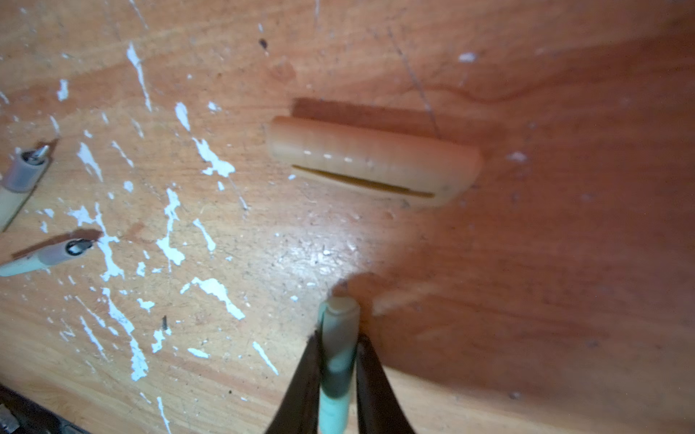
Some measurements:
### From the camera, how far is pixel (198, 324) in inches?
~5.1 inches

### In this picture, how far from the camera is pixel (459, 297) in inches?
~3.1 inches

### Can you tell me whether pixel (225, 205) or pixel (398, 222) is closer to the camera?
pixel (398, 222)

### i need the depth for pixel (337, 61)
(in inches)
~2.8 inches

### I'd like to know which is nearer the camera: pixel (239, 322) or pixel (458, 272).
pixel (458, 272)

